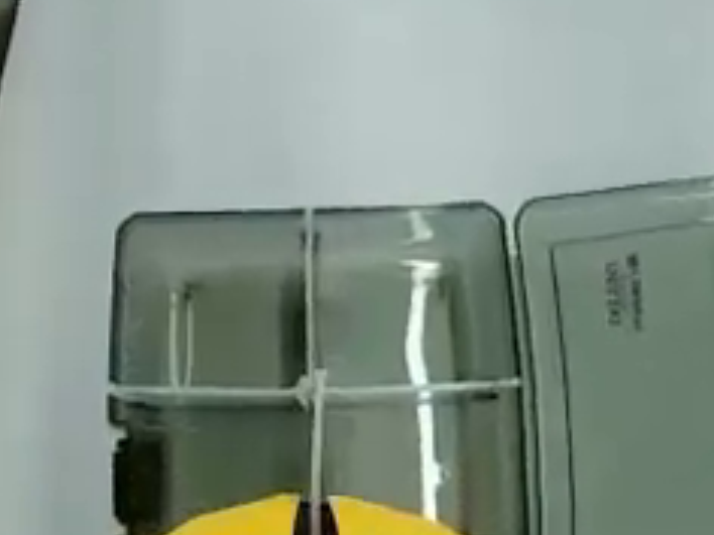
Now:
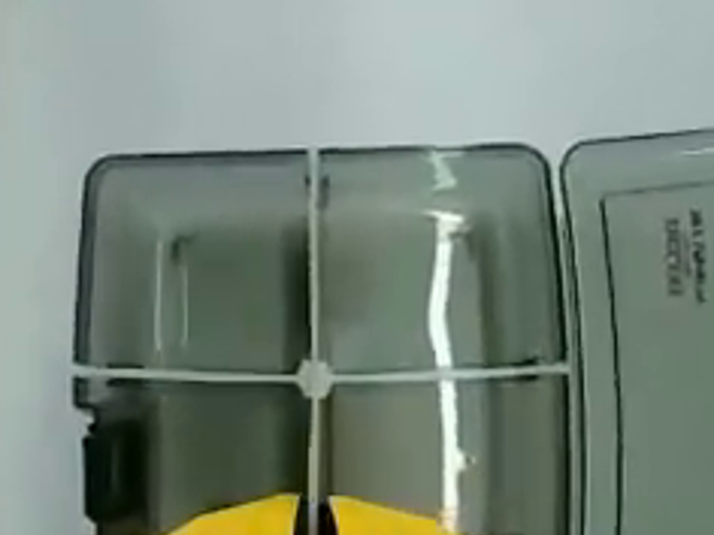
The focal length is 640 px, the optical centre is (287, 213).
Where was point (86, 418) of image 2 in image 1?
[118, 433]
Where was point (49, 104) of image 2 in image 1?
[67, 164]
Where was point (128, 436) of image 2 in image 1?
[151, 452]
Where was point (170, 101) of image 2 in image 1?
[177, 164]
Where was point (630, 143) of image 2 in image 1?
[577, 198]
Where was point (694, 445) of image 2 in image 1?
[637, 453]
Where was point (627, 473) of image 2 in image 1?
[579, 477]
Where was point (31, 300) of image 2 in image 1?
[52, 339]
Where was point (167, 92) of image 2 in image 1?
[174, 156]
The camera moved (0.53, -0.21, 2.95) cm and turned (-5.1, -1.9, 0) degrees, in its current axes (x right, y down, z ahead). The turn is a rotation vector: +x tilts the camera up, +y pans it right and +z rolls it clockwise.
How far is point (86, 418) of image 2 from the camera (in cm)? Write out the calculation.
Same point in image 1: (118, 433)
Lens distortion: too large to triangulate
Depth ~ 14.3 cm
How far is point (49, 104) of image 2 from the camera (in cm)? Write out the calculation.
Same point in image 1: (67, 164)
Lens distortion: too large to triangulate
Depth ~ 21.7 cm
